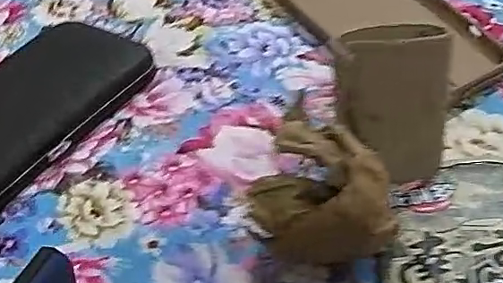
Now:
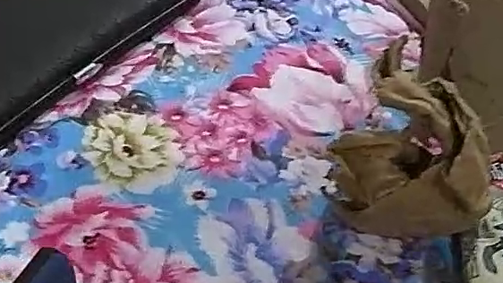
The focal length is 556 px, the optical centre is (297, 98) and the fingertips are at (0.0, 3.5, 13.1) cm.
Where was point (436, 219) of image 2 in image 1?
[342, 244]
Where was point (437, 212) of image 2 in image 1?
[342, 238]
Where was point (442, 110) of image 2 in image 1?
[333, 150]
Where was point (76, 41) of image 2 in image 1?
[48, 123]
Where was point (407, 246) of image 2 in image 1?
[335, 272]
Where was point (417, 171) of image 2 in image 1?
[321, 204]
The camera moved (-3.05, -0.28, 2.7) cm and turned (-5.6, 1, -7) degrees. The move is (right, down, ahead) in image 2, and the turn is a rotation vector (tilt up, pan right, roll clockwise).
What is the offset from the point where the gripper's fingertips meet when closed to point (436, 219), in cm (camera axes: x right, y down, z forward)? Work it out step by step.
Same point in image 1: (342, 244)
Lens distortion: small
Corrected for the turn = (342, 244) rotated by (5.6, -1, 7) degrees = (317, 191)
Parallax in x = 317 − 436 = -119 px
Pixels from centre = 317 − 297 = 20 px
Depth = (focal length × move right − pixels from centre × move ahead) / parallax = (556 × (-3.05) − 20 × 2.7) / (-119) = (-1695.8 − 54) / (-119) = -1749.8 / (-119) = 14.7 cm
Right of the camera ≈ 3.8 cm
Down from the camera ≈ 3.3 cm
From the fingertips = (right, down, depth) − fingertips = (3.8, 3.3, 14.7) − (0.0, 3.5, 13.1) = (3.8, -0.2, 1.6) cm
If I closed now, would that point be between the fingertips? no
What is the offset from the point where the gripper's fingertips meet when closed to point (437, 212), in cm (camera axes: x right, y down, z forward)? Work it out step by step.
Same point in image 1: (342, 238)
Lens distortion: small
Corrected for the turn = (342, 238) rotated by (5.6, -1, 7) degrees = (318, 185)
Parallax in x = 318 − 437 = -119 px
Pixels from centre = 318 − 297 = 21 px
Depth = (focal length × move right − pixels from centre × move ahead) / parallax = (556 × (-3.05) − 21 × 2.7) / (-119) = (-1695.8 − 56.7) / (-119) = -1752.5 / (-119) = 14.7 cm
Right of the camera ≈ 3.9 cm
Down from the camera ≈ 3.2 cm
From the fingertips = (right, down, depth) − fingertips = (3.9, 3.2, 14.7) − (0.0, 3.5, 13.1) = (3.9, -0.3, 1.6) cm
If I closed now, would that point be between the fingertips? no
